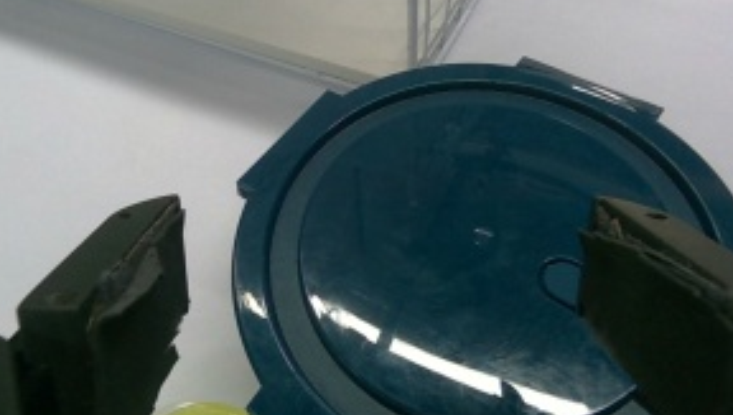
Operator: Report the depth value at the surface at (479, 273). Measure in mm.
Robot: 160 millimeters
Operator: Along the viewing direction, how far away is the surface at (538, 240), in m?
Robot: 0.164 meters
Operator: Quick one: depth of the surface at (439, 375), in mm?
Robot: 144 millimeters
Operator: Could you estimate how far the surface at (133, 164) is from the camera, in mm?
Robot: 280 millimeters
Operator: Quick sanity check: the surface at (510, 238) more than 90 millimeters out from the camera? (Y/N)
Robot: Y
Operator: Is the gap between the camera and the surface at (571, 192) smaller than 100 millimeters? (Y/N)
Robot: N
